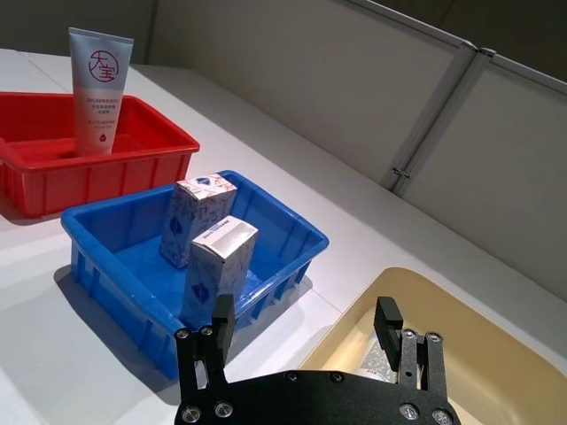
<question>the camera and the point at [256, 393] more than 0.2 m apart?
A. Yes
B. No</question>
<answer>B</answer>
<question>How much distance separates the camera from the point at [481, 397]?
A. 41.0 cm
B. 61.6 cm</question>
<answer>A</answer>
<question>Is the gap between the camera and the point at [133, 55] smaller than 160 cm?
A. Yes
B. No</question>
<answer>A</answer>
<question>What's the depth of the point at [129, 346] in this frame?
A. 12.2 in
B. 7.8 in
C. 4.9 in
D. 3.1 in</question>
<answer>A</answer>
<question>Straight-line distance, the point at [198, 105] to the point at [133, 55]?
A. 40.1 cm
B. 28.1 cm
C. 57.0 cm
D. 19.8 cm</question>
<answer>C</answer>
